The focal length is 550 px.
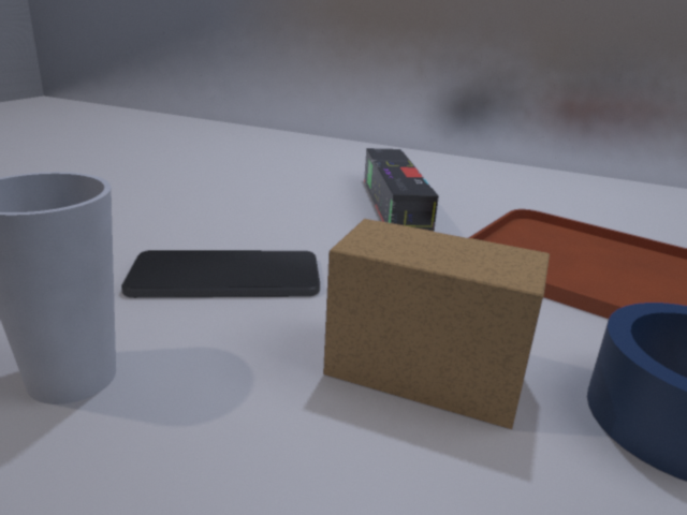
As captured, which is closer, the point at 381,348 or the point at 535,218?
the point at 381,348

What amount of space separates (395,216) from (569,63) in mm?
402

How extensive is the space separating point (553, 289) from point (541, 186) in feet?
1.079

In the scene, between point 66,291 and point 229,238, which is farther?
point 229,238

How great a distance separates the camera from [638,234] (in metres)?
0.575

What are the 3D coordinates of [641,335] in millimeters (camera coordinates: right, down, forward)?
(176, 46, 326)

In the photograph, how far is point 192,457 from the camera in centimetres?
26.5

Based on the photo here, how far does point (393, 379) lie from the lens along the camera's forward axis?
1.018 feet

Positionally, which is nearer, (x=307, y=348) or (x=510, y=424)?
(x=510, y=424)

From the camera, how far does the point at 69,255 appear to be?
25.8cm

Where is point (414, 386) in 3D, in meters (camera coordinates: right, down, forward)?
(0.040, 0.072, 0.307)

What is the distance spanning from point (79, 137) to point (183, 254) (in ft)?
1.592

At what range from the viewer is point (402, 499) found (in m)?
0.249

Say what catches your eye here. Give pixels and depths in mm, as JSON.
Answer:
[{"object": "cup", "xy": [58, 282], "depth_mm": 261}, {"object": "box", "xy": [433, 318], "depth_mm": 286}, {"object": "phone", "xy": [222, 274], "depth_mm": 424}]

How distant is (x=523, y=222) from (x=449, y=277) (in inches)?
13.33

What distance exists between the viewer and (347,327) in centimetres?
30.9

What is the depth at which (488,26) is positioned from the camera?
762 mm

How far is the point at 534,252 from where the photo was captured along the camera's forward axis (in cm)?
30.5
